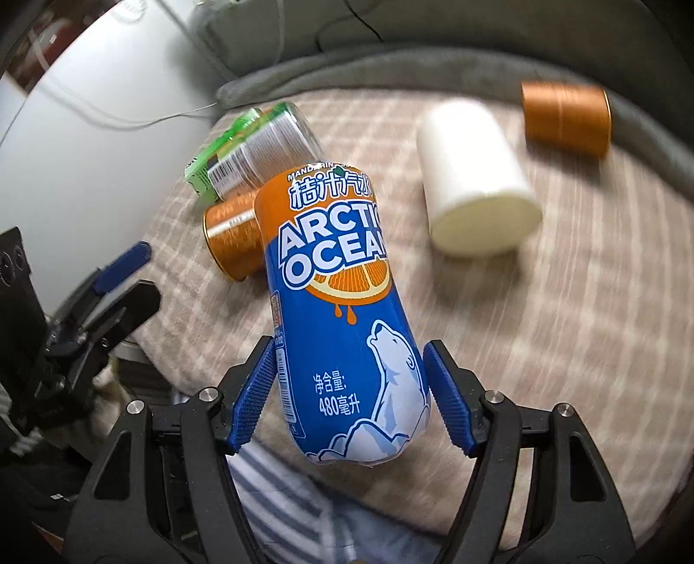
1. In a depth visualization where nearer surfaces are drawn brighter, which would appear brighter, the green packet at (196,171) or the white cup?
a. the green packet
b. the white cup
b
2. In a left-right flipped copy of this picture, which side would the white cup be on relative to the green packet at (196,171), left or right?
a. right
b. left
b
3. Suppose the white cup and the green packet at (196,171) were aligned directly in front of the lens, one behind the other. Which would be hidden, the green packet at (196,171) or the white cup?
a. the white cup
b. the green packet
b
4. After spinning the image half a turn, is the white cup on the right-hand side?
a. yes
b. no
b
